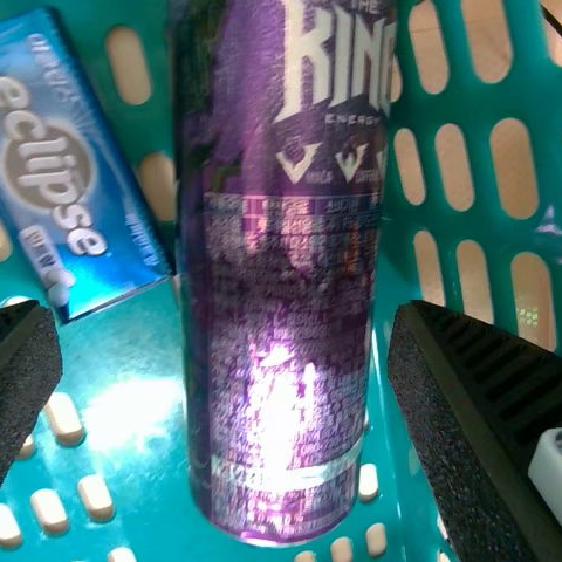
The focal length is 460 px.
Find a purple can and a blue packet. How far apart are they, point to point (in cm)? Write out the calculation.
Purple can: at (285, 350), depth ≈ 11.2 cm
Blue packet: at (57, 164), depth ≈ 12.9 cm
Offset in the image plane ≈ 8.0 cm
Depth offset = 12.9 - 11.2 = 1.7 cm
Distance = √(offset in the image plane² + depth offset²) = √(8.0² + 1.7²) = 8.2 cm
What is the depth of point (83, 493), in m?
0.176
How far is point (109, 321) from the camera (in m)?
0.160
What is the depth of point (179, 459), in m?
0.181
